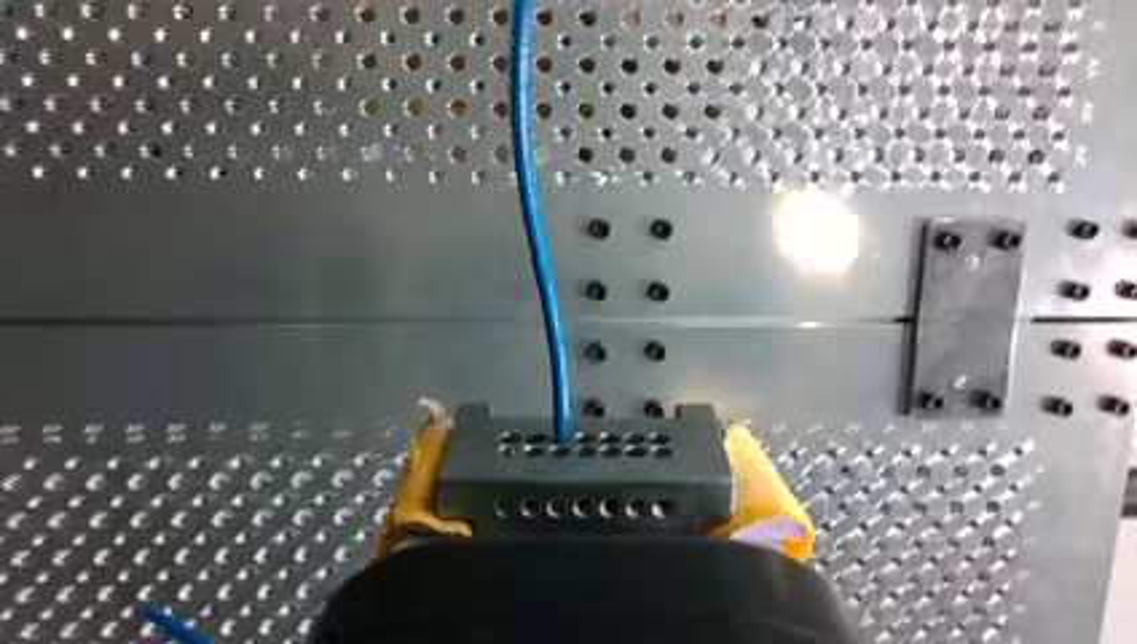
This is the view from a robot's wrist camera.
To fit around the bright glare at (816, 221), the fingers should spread 4.1cm.
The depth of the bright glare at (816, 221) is 39.4cm.
